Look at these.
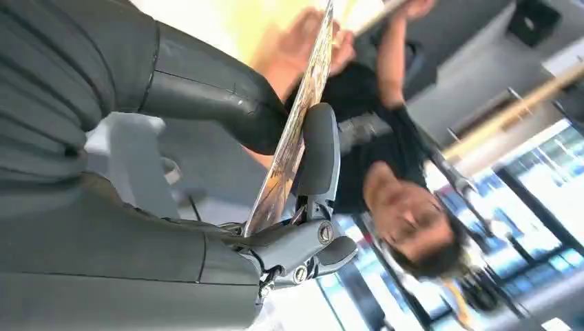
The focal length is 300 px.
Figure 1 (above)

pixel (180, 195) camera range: 246 cm
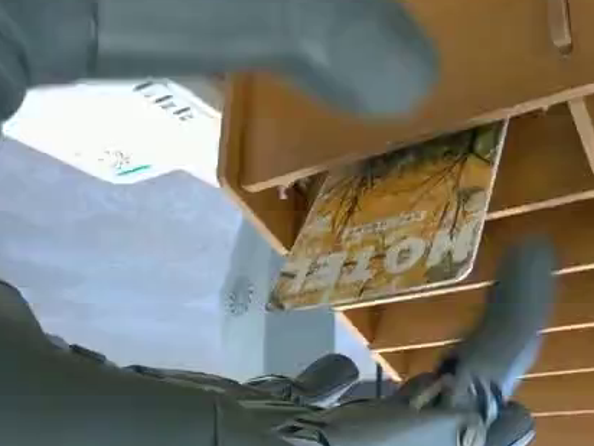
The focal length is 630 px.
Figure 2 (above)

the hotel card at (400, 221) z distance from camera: 14 cm
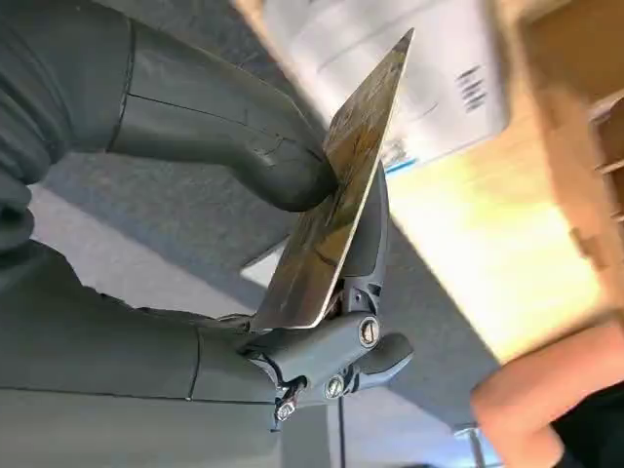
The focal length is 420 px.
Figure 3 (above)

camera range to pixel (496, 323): 46 cm
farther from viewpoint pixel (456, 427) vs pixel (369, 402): pixel (456, 427)
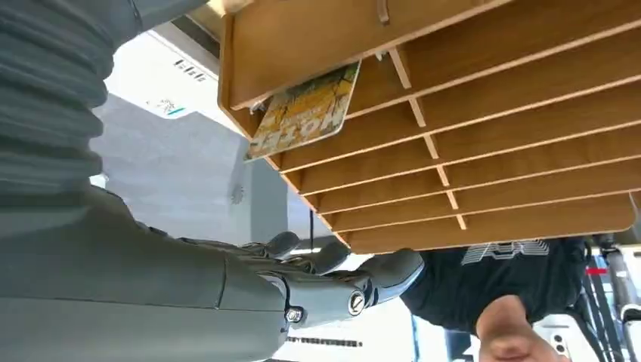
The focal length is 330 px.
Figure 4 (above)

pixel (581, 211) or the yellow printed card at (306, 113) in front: the yellow printed card at (306, 113)
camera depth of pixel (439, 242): 25 cm
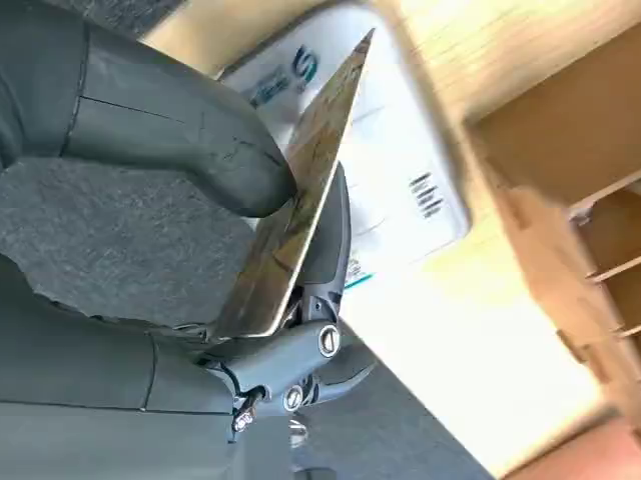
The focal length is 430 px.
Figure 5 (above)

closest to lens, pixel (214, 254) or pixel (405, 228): pixel (405, 228)
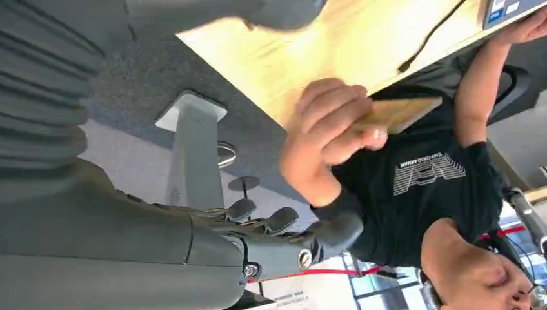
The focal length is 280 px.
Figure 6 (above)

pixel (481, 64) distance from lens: 73 cm
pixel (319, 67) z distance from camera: 46 cm
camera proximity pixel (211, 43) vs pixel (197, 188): pixel (211, 43)
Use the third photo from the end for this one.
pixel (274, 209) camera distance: 148 cm
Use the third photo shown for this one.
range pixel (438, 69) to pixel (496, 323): 35 cm
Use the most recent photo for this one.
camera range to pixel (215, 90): 153 cm
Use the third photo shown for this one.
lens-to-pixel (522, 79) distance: 24 cm
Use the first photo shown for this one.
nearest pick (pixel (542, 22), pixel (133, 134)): pixel (133, 134)
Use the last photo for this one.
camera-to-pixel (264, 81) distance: 45 cm
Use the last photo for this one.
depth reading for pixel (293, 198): 334 cm
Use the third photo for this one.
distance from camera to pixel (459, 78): 20 cm
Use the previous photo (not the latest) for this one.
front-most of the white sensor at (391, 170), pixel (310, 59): pixel (310, 59)
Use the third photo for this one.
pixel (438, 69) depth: 20 cm
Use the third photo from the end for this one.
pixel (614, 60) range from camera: 14 cm
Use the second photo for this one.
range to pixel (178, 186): 223 cm
